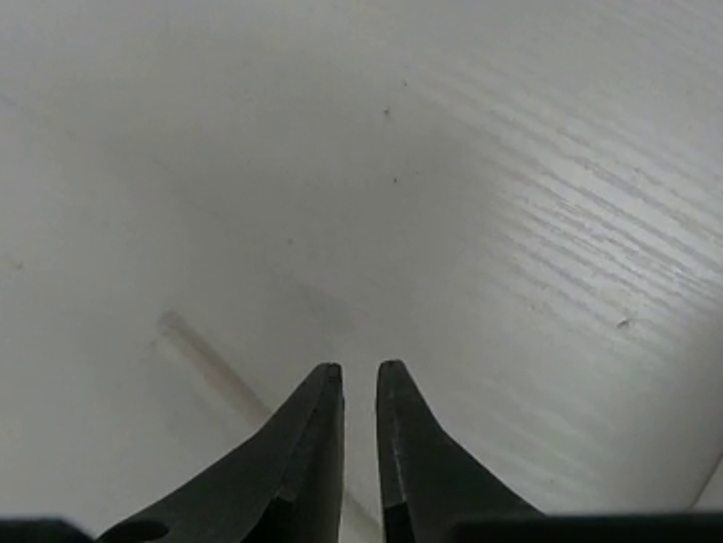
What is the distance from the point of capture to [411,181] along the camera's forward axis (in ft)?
0.633

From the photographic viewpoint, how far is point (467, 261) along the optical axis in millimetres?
193

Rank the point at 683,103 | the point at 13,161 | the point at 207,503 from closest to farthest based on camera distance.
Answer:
the point at 207,503, the point at 683,103, the point at 13,161

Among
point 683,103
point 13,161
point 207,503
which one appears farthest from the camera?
point 13,161

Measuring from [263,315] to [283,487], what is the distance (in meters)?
0.115

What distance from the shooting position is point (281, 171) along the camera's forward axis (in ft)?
0.645

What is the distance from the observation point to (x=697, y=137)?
0.605 ft

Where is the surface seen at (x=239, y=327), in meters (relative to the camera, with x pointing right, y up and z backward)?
(-0.031, -0.014, -0.201)

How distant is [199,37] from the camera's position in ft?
0.644

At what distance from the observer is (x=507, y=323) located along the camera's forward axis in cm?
19.3

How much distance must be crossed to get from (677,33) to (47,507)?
0.653 ft

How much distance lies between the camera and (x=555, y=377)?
193 millimetres

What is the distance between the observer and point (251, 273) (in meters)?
0.199

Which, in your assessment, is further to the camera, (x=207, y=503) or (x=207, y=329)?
(x=207, y=329)

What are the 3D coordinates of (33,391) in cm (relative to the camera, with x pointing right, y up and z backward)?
(-8.6, -3.1, -20.9)

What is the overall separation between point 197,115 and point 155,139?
0.49 inches

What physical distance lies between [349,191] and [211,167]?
3.5 centimetres

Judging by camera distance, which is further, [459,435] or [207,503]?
[459,435]

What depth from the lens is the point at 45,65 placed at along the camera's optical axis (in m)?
0.202

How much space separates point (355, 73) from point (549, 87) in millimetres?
47

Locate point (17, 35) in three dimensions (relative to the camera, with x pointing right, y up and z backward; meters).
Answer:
(-0.087, 0.060, -0.202)

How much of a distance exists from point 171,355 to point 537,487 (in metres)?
0.098
